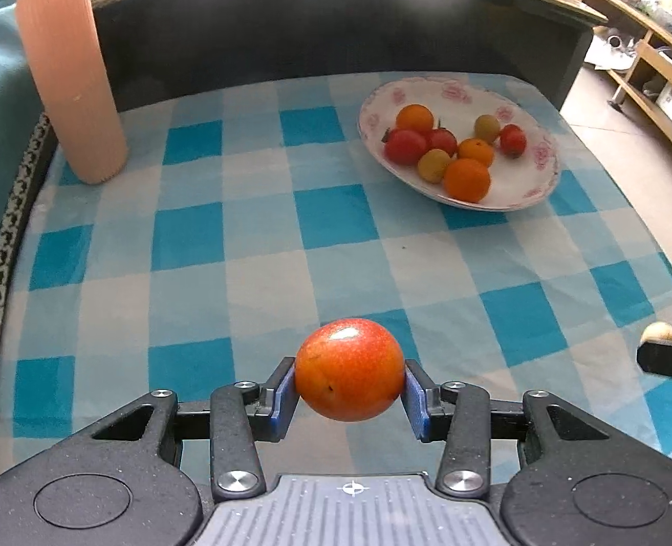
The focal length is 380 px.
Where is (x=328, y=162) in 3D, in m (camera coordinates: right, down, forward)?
(-0.007, -0.095, 0.321)

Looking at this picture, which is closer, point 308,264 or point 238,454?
point 238,454

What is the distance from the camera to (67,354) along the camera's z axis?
0.210 metres

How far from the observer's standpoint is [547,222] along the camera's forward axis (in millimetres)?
298

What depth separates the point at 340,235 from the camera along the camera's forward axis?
279mm

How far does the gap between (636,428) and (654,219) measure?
87.2 centimetres

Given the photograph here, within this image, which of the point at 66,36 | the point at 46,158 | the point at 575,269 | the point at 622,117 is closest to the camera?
the point at 66,36

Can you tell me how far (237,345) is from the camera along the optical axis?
0.750 ft

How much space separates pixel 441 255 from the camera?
27.4 centimetres

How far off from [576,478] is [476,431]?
0.089ft

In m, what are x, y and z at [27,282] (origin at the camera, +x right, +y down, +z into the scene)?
(-0.249, 0.006, 0.234)

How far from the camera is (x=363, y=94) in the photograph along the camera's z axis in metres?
0.375

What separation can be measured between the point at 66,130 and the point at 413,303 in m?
0.301

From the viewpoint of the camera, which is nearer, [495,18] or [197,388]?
[197,388]

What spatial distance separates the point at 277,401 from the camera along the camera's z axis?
11.0 centimetres

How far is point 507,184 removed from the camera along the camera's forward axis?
1.002 feet

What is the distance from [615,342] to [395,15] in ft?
1.213

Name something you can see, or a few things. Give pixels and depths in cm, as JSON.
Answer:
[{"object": "blue-and-white checked cloth", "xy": [262, 252], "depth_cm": 26.7}, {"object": "ribbed pink cylinder", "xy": [69, 77], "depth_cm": 20.4}, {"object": "red-orange tomato", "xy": [349, 369], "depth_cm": 12.3}, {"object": "white flowered plate", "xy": [532, 189], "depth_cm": 28.8}]
